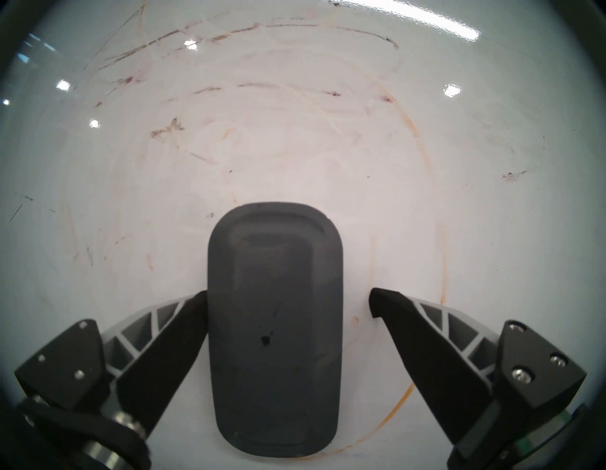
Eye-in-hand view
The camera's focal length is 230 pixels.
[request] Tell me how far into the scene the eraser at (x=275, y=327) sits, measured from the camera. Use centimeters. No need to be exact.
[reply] about 9 centimeters
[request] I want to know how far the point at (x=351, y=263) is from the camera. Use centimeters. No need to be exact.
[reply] about 12 centimeters
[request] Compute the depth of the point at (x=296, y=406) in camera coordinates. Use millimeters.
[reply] about 93 millimeters
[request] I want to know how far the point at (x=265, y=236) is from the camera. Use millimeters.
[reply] about 93 millimeters
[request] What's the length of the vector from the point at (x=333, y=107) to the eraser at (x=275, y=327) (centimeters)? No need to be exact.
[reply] about 11 centimeters
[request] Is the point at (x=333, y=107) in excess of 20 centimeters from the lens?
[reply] nope
